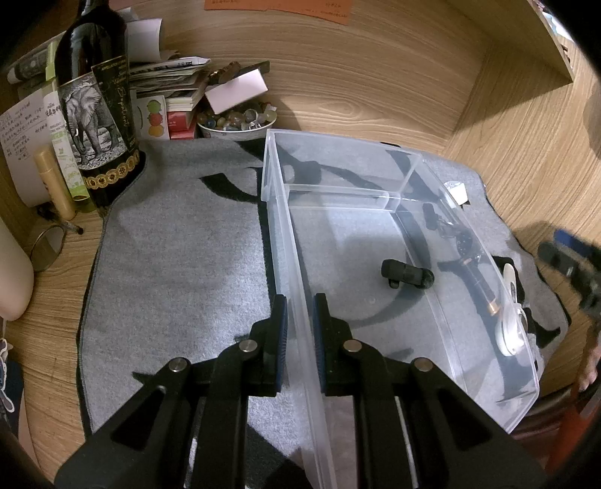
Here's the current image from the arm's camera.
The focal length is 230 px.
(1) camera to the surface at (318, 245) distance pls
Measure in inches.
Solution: 8.1
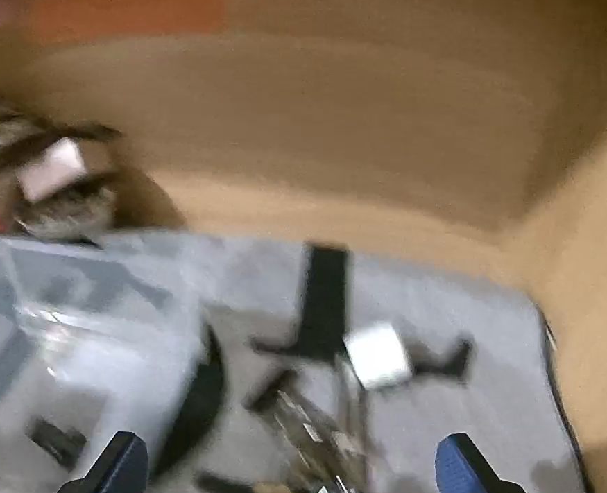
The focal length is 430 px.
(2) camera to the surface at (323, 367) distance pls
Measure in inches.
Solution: 11.7
